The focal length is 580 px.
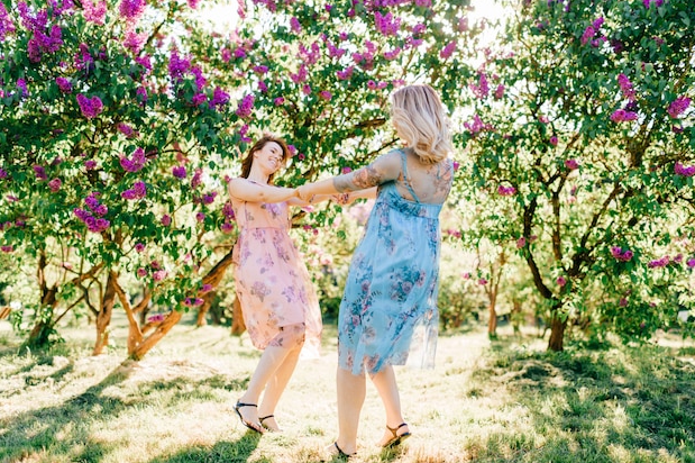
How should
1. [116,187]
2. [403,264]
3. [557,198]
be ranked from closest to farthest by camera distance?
1. [403,264]
2. [116,187]
3. [557,198]

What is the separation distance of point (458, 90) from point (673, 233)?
2901 millimetres

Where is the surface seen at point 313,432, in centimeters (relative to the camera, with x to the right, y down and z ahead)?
(-23, 135, 392)

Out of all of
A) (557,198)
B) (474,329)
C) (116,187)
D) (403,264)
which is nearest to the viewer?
(403,264)

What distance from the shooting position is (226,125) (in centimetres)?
477

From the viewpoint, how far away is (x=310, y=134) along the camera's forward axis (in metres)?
5.96

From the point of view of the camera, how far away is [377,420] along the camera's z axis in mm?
4314

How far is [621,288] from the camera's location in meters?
7.70

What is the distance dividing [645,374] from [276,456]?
4020mm

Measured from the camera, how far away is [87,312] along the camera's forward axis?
430 inches

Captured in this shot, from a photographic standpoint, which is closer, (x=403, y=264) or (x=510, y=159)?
(x=403, y=264)

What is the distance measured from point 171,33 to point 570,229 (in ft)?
17.8

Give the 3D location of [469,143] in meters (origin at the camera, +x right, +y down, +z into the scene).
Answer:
(1.40, -1.01, 6.66)

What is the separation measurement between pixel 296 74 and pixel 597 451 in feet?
13.2

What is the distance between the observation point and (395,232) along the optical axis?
10.7 feet

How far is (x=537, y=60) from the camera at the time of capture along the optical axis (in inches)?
253

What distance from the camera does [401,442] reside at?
138 inches

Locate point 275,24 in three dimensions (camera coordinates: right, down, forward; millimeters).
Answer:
(-729, -2102, 5896)

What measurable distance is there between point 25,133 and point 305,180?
2.49 m

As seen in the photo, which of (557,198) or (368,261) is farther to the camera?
(557,198)

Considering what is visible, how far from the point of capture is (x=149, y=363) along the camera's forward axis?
677 cm

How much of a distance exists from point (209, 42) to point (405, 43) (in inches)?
84.0

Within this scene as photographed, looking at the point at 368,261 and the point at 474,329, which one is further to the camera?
the point at 474,329
